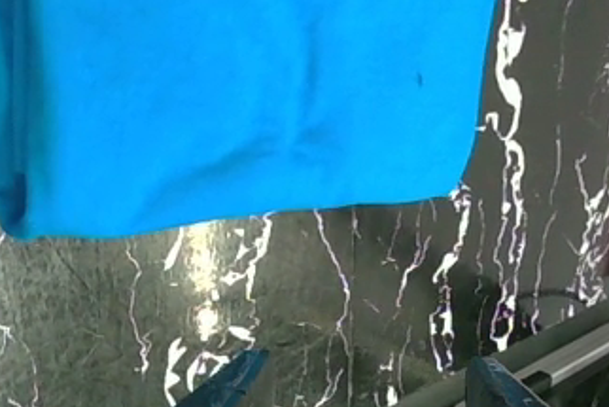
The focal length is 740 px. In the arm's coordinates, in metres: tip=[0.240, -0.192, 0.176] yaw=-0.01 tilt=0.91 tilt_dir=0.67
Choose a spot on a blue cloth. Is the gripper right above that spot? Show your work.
Blue cloth: pixel (231, 8)
Where the gripper would land: (68, 222)
Offset right in the image ≈ 0.066 m
Offset up in the image ≈ 0.067 m
Image right, in the arm's axes = (cos(yaw), sin(yaw)) = (cos(-0.01), sin(-0.01)) = (1.000, -0.010)
Image up, in the arm's axes = (-sin(yaw), cos(yaw)) = (0.010, 1.000)
Move = offset right × image right + offset up × image up = 0.066 × (1.000, -0.010) + 0.067 × (0.010, 1.000) = (0.067, 0.066) m
Goal = tip + move = (0.240, -0.192) + (0.067, 0.066) = (0.307, -0.126) m
Length of the move = √(0.067² + 0.066²) = 0.094 m
Lined up (within 0.02 m)? 0.094 ≥ 0.02, so no
